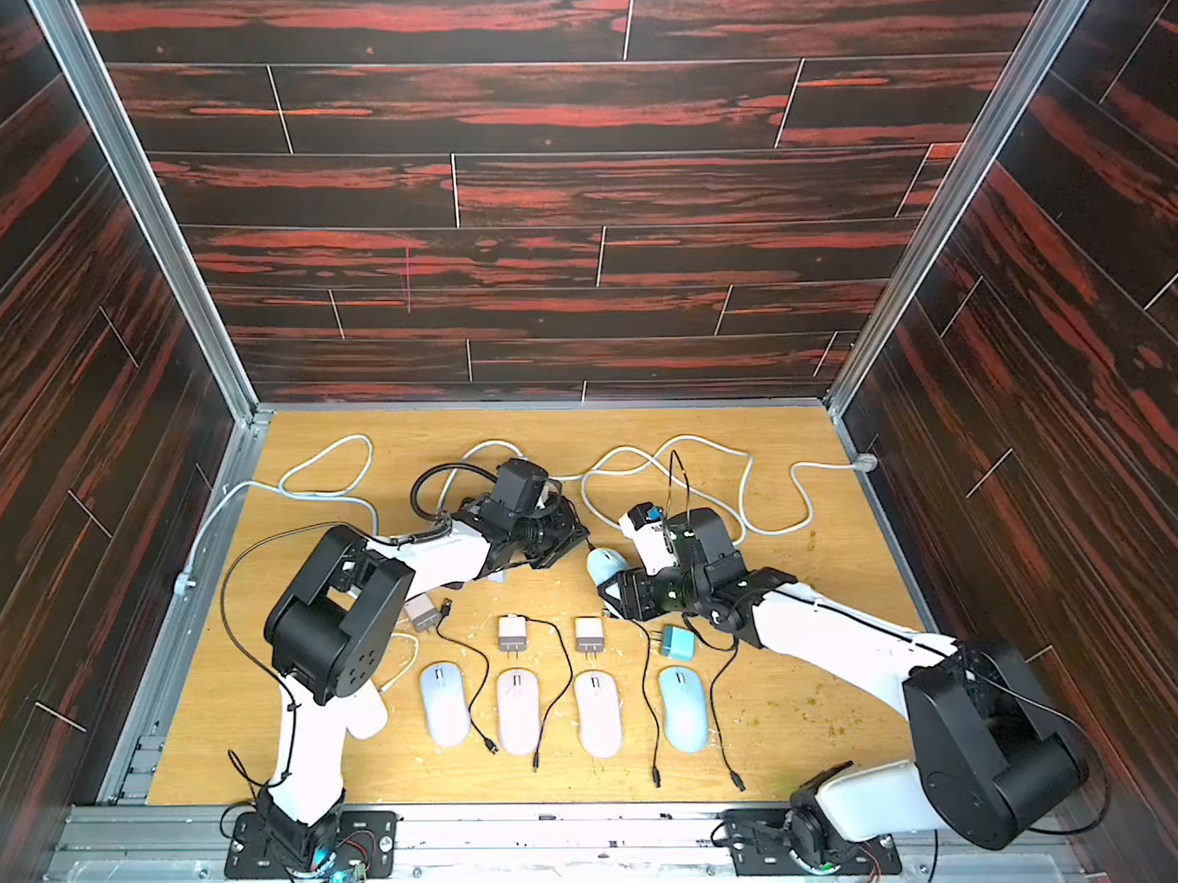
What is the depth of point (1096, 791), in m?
0.713
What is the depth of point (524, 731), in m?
0.833
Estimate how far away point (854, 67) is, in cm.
79.1
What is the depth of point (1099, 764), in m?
0.707
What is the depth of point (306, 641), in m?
0.531
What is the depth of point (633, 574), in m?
0.790
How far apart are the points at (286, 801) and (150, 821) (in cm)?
29.7
